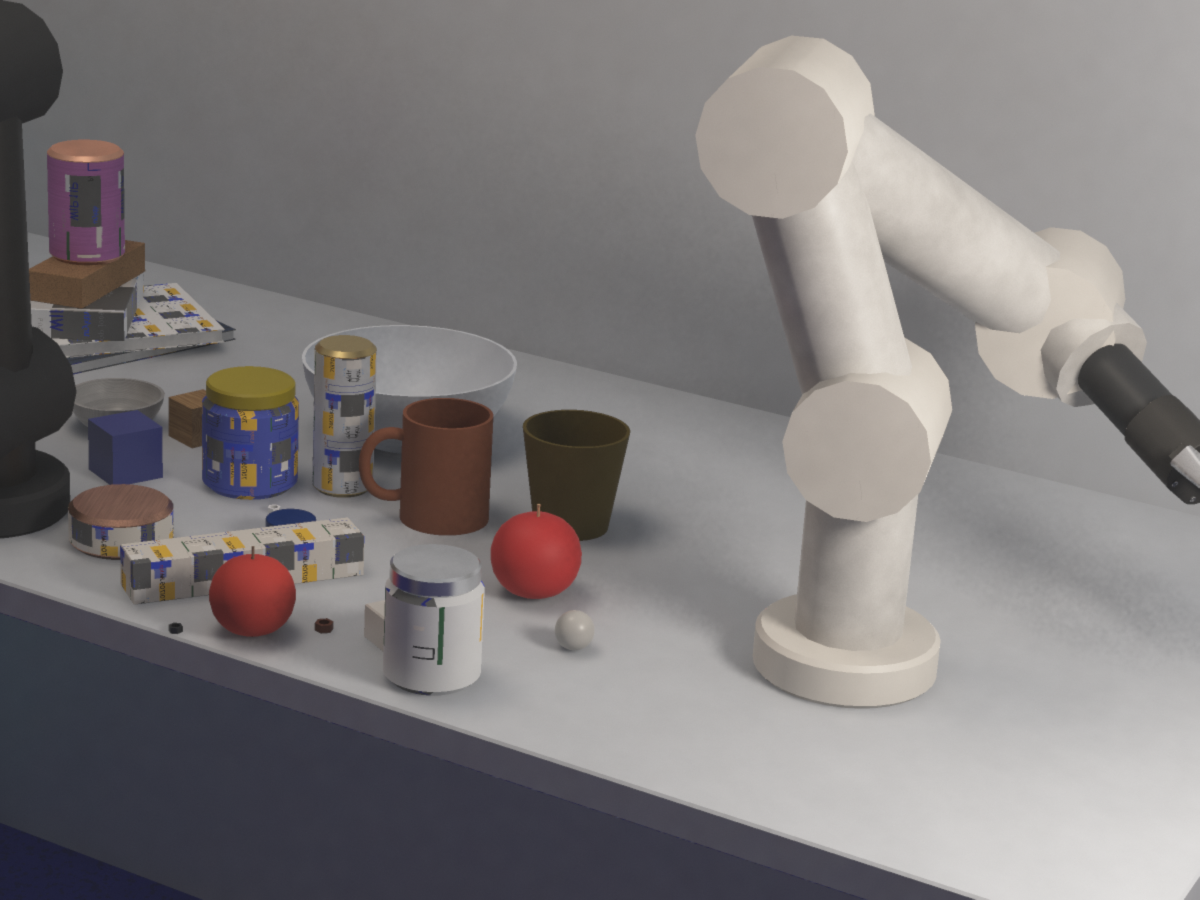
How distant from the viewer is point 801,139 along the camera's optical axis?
1.729 meters

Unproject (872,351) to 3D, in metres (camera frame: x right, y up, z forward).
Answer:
(0.195, 0.071, 1.795)

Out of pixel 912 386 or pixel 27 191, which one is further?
pixel 27 191

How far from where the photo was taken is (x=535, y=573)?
1.970 metres

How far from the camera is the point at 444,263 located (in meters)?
2.585

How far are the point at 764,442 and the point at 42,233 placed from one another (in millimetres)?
955

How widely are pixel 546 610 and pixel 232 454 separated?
336mm

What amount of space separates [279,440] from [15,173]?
12.78 inches

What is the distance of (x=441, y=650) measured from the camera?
1819 mm

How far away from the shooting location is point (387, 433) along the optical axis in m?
2.106

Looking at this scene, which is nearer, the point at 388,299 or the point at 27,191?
the point at 388,299

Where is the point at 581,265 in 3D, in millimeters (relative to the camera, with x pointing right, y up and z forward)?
(-18, 184, 2503)

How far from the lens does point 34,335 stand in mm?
2086

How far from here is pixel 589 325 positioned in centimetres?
251.9

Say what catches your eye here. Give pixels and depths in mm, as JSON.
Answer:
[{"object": "bowl", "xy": [116, 398], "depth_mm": 2329}, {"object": "cup", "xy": [575, 466], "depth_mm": 2084}]

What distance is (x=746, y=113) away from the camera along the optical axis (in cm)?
173.3

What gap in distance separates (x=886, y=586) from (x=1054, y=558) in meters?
0.339
